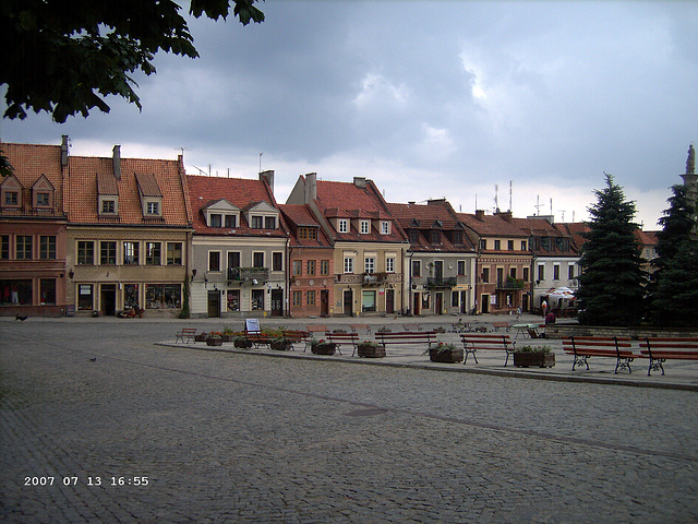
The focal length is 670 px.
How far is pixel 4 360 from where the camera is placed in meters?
23.3

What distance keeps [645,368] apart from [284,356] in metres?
12.4

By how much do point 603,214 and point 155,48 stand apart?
106ft

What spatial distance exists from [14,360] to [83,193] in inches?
1089

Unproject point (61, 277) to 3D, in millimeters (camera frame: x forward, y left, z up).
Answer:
(46094, 19762, -1087)

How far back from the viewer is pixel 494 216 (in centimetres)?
7250

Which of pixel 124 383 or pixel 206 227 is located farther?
pixel 206 227

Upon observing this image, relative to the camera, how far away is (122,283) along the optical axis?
48062 millimetres

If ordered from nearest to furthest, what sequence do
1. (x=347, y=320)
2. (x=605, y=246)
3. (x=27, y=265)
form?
(x=605, y=246)
(x=27, y=265)
(x=347, y=320)

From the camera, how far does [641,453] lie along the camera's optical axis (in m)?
9.55

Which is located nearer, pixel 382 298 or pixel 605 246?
pixel 605 246

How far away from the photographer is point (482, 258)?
216 feet

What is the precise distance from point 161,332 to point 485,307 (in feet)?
120

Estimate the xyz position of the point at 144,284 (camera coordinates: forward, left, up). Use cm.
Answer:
(4888, 1491, -163)

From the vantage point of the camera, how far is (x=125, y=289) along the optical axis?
1907 inches

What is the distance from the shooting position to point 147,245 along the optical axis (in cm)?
4897

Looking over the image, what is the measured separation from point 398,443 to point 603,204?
95.3 ft

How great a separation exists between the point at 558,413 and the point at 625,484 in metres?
4.56

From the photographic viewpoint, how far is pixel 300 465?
30.7 feet

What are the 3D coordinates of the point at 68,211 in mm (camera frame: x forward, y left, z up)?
(47031, 19705, 3558)

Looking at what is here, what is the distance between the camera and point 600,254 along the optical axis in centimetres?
3531

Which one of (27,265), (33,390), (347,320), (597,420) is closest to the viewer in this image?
(597,420)

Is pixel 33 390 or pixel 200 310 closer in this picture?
pixel 33 390
